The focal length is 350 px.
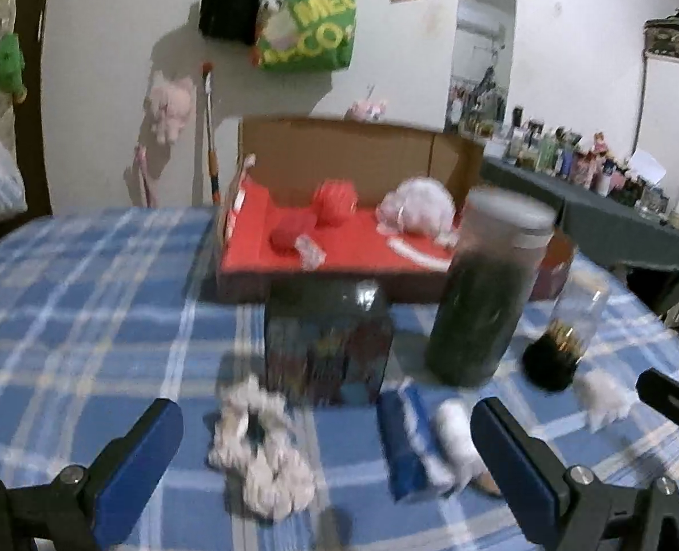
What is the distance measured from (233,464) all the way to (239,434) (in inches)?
0.71

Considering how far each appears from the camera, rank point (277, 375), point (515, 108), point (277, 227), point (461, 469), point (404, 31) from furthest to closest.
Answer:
1. point (515, 108)
2. point (404, 31)
3. point (277, 227)
4. point (277, 375)
5. point (461, 469)

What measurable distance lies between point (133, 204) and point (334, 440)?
1489mm

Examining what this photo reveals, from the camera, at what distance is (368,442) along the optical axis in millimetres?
184

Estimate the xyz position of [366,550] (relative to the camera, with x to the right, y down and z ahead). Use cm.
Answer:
(1.4, 12.6, 12.6)

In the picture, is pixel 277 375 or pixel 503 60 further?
pixel 503 60

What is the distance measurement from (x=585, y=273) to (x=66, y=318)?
44.8cm

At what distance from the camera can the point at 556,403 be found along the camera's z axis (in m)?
0.217

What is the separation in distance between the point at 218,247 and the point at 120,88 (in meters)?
1.341

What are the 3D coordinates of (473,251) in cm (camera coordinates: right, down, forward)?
(7.9, -1.5, 19.5)

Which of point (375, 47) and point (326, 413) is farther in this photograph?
point (375, 47)

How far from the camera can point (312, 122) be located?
0.462 m

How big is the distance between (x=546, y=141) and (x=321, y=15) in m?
1.076

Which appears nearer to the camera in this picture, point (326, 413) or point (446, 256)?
point (326, 413)

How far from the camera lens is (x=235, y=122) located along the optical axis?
123.4cm

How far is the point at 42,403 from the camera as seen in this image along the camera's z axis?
6.28 inches

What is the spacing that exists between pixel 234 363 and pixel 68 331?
15.4 cm

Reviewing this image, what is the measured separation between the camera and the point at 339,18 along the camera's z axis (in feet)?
3.066

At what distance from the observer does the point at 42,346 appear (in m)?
0.205

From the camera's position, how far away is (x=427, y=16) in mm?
1109

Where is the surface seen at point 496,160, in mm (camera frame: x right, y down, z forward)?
(614, -456, 1229)

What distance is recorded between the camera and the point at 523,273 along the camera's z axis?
0.606 feet

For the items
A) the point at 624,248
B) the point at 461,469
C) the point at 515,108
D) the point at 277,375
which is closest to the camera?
the point at 461,469
